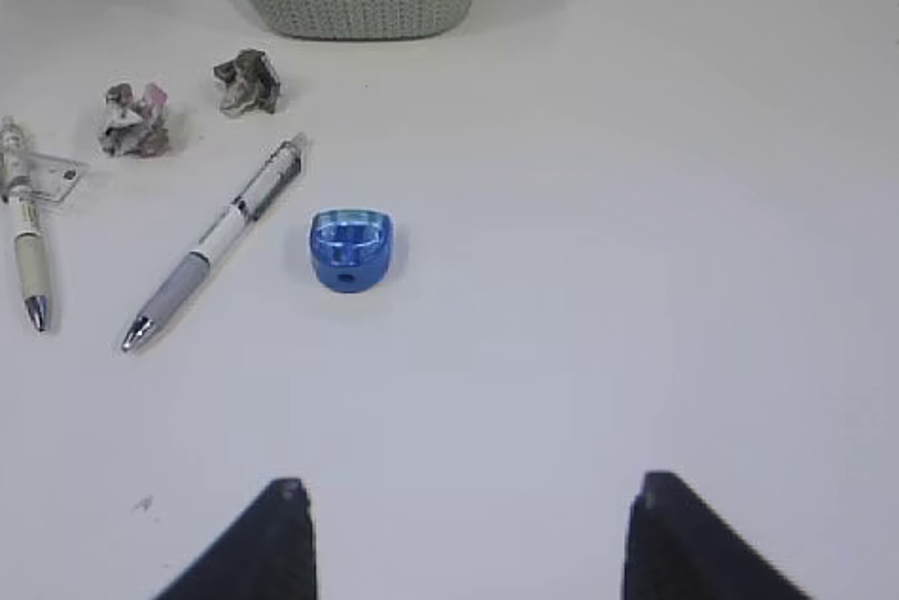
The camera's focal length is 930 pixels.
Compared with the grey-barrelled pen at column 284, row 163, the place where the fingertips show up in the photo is lower.
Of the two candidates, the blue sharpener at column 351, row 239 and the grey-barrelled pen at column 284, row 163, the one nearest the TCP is the blue sharpener.
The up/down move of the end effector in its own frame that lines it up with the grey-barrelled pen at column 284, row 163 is 0.055 m down.
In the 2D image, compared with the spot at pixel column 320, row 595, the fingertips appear higher.
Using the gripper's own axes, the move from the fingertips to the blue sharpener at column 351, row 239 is 0.047 m left, 0.075 m down and 0.301 m forward.
